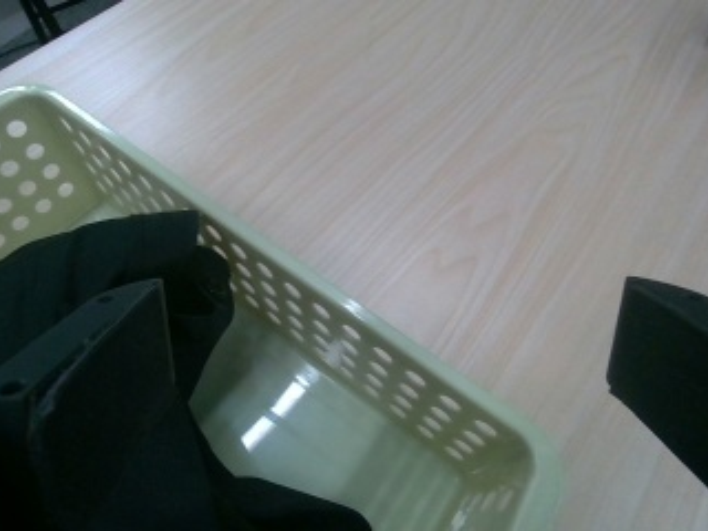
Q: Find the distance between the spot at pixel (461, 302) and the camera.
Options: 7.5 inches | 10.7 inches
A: 10.7 inches
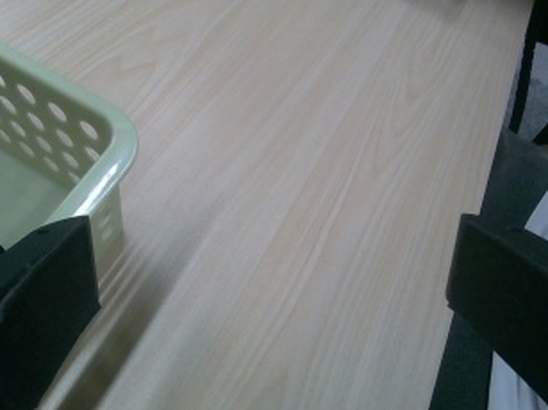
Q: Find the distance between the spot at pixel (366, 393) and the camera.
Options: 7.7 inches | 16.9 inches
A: 7.7 inches
